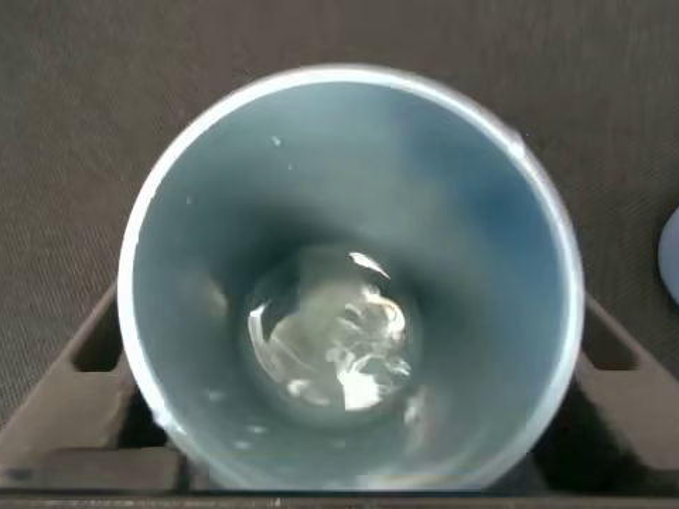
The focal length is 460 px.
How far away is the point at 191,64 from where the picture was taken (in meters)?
0.211

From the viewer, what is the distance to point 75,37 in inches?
8.54

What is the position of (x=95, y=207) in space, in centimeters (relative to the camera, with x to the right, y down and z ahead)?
(-10.7, -2.1, 18.9)

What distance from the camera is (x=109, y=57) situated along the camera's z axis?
0.699ft

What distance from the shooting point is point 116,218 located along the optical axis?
0.187 m

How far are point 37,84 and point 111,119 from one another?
0.157 feet

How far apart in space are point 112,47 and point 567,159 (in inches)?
8.44

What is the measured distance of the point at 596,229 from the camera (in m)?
0.183

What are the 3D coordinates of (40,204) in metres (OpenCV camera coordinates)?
(-0.133, -0.022, 0.190)

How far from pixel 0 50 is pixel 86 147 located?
83 millimetres

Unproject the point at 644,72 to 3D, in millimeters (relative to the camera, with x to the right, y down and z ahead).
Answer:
(126, -76, 203)

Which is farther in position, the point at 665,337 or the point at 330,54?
the point at 330,54

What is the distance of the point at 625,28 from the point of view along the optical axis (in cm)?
21.0

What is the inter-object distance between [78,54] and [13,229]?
9.4 cm

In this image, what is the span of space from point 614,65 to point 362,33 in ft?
0.354

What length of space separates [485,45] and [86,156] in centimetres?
18.6

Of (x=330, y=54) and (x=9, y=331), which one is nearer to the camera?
(x=9, y=331)

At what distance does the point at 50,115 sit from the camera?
0.204 meters

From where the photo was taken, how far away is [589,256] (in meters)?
0.180

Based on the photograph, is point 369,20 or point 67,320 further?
point 369,20

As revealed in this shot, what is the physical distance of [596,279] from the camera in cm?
17.7
